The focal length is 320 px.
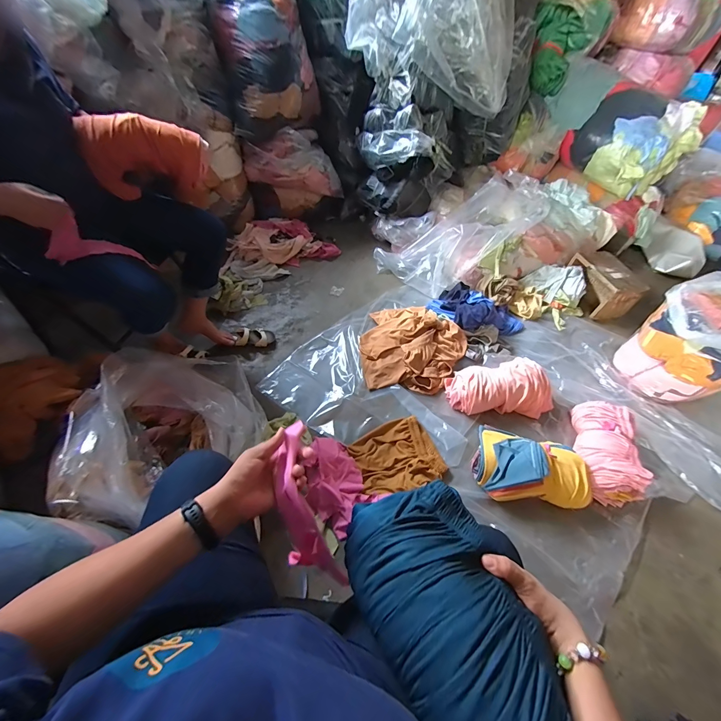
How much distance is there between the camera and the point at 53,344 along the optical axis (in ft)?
3.96

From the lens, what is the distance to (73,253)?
768 millimetres

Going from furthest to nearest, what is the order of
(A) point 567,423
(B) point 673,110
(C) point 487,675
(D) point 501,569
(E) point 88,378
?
(B) point 673,110, (A) point 567,423, (E) point 88,378, (D) point 501,569, (C) point 487,675

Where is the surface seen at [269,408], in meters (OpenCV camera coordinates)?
(-0.318, 0.167, 1.125)

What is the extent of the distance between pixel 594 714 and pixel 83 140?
1420 mm

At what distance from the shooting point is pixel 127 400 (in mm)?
975

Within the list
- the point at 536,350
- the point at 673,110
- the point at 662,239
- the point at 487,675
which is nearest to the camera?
the point at 487,675

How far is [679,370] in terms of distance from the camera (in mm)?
1196

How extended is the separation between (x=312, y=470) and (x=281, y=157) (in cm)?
158.1

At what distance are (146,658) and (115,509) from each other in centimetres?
70.9

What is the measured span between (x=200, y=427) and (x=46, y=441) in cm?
40.4

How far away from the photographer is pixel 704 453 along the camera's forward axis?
1.14 meters

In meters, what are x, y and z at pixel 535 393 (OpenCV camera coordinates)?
(0.635, 0.118, 1.170)

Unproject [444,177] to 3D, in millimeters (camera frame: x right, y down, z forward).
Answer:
(438, -948, 1677)

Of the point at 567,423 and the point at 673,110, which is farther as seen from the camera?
the point at 673,110

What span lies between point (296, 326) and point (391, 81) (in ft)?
4.39

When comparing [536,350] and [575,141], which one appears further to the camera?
[575,141]

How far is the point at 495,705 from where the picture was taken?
0.965 feet

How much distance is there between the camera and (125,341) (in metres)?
1.07

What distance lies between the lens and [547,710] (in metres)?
0.29

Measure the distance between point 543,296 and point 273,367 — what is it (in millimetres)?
1354

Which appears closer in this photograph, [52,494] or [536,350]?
[52,494]

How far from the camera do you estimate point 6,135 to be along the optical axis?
71.3cm
